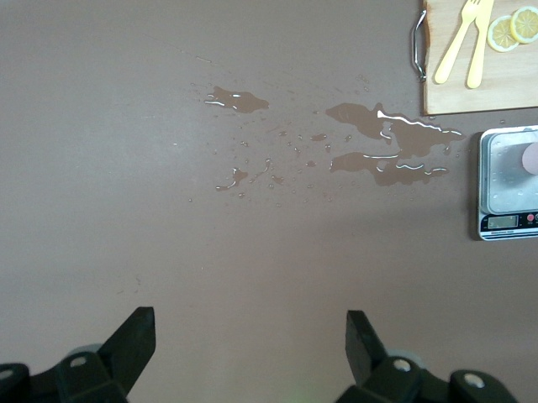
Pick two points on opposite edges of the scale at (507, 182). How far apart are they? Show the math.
True size ≈ 20.2 cm
Edge pixels: (508, 128), (508, 238)
Size in the image = 238 − 128 = 110 px
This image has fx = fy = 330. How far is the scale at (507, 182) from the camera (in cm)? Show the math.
Depth = focal length × true size ÷ size in the image = 330 × 20.2 ÷ 110 = 60.6 cm
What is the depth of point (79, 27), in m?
0.56
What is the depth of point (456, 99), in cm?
56.7
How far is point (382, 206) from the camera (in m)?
0.61
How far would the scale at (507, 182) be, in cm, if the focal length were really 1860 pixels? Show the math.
Depth = focal length × true size ÷ size in the image = 1860 × 20.2 ÷ 110 = 341.6 cm
